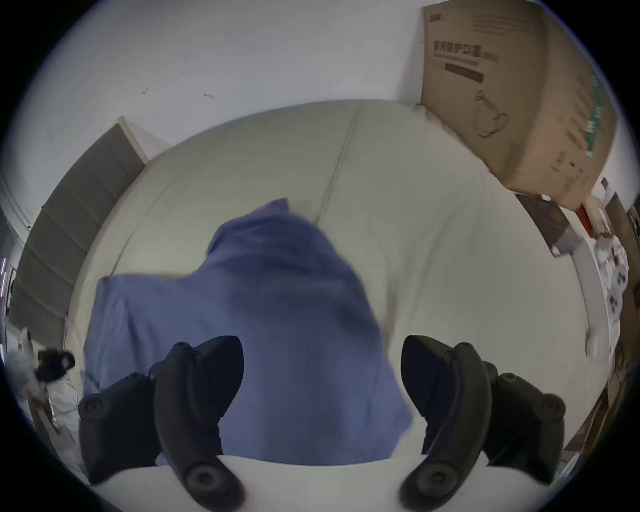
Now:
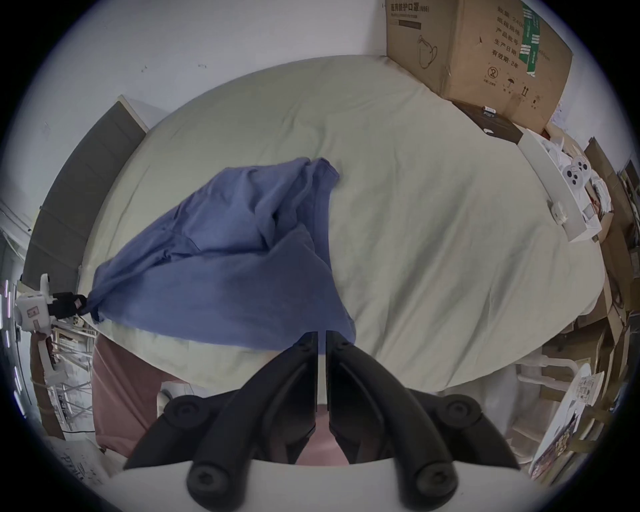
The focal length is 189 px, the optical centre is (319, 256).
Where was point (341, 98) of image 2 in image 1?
[397, 196]
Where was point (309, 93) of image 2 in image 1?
[344, 172]
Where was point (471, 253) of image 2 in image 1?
out of view
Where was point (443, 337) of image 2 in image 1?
out of view
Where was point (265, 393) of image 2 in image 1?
on the gripper
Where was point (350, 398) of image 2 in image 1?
on the gripper
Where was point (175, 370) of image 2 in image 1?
out of view
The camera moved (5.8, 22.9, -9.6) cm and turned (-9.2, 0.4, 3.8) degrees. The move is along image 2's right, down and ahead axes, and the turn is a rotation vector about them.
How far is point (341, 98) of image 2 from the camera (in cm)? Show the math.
Same point in image 1: (397, 196)
Lens distortion: too large to triangulate
Estimated depth ≈ 33.9 cm
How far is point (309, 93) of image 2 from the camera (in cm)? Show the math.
Same point in image 1: (344, 172)
Lens distortion: too large to triangulate
Estimated depth ≈ 37.1 cm
